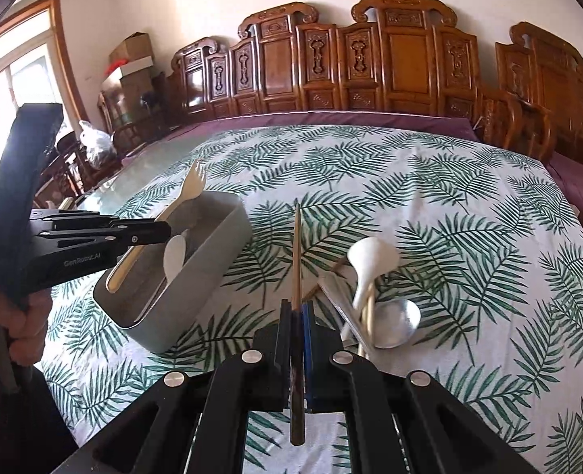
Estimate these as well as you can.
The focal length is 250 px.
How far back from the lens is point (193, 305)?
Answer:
237 millimetres.
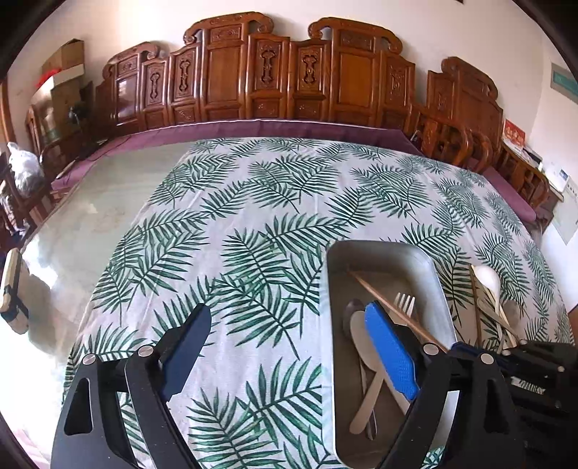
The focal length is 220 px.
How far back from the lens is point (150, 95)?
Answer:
939 millimetres.
